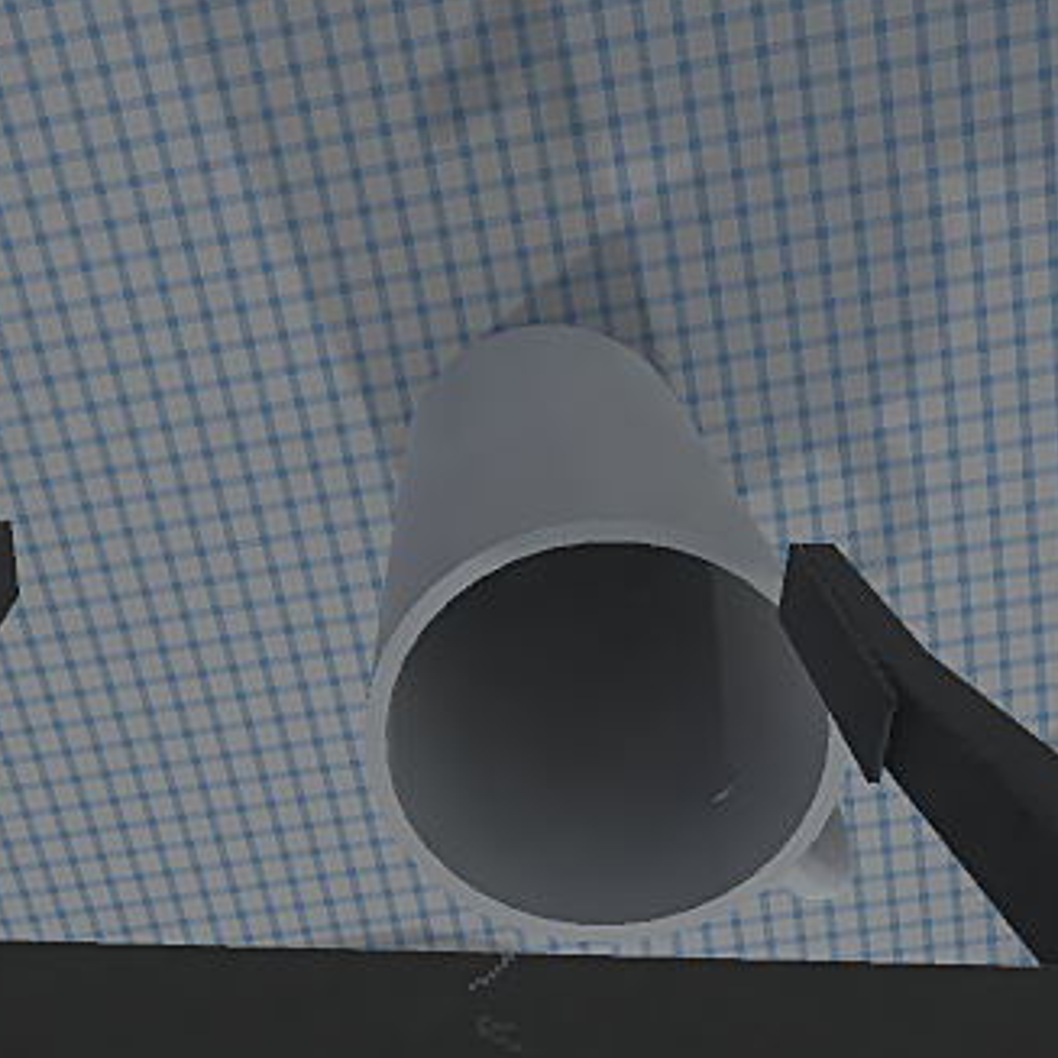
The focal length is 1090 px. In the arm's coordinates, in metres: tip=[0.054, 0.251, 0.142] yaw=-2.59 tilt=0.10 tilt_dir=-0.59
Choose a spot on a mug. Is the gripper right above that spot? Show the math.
Mug: pixel (590, 664)
Spot straight below the gripper: (429, 338)
Offset right in the image ≈ 0.037 m
Offset up in the image ≈ -0.058 m
Image right, in the arm's axes = (cos(yaw), sin(yaw)) = (cos(-2.59), sin(-2.59)) = (-0.852, -0.524)
Image up, in the arm's axes = (-sin(yaw), cos(yaw)) = (0.524, -0.852)
Move = offset right · image right + offset up · image up = 0.037 · (-0.852, -0.524) + (-0.058) · (0.524, -0.852) = (-0.062, 0.030) m
New position = tip + move = (0.054, 0.251) + (-0.062, 0.030) = (-0.008, 0.281) m
Distance to move = √((-0.062)² + 0.030²) = 0.069 m
Lined up (within 0.02 m)? 0.069 ≥ 0.02, so no
